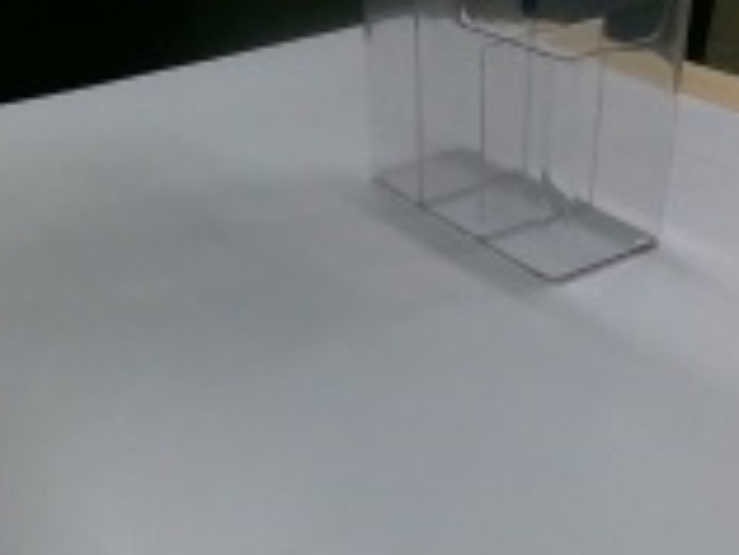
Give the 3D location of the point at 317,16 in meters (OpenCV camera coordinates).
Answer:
(-0.059, -0.291, 1.164)

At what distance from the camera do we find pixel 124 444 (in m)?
0.306

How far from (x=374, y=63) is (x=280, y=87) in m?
0.167

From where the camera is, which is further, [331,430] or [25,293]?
[25,293]

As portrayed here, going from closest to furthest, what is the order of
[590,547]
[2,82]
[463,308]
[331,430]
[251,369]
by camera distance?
[590,547] < [331,430] < [251,369] < [463,308] < [2,82]

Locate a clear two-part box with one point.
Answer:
(529, 105)

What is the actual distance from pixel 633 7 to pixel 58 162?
0.287m

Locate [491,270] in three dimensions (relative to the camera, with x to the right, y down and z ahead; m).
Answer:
(0.046, -0.002, 0.394)

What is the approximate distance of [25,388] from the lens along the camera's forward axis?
33.6 centimetres

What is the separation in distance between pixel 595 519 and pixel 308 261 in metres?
0.177

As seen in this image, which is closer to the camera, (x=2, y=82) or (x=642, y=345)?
(x=642, y=345)

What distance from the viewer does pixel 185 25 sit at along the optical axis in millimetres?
1115

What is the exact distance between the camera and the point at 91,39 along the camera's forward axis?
1.094 metres

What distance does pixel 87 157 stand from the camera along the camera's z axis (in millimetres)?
518

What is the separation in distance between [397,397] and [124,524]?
0.312ft

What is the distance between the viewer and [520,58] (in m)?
0.357

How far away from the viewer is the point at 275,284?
0.391 metres

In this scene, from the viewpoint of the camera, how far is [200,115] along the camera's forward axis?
1.840ft
